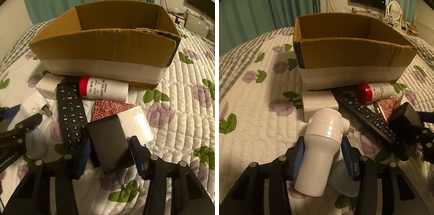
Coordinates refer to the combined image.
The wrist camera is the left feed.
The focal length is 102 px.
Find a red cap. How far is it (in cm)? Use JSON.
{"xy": [84, 86], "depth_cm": 15.0}
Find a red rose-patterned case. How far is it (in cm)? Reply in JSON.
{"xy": [109, 109], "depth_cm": 15.9}
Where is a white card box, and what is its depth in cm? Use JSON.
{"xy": [136, 122], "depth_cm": 13.1}
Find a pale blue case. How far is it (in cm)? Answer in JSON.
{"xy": [36, 143], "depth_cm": 13.4}
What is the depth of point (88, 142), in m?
0.104
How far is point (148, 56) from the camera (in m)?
0.100
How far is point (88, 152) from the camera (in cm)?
9.8
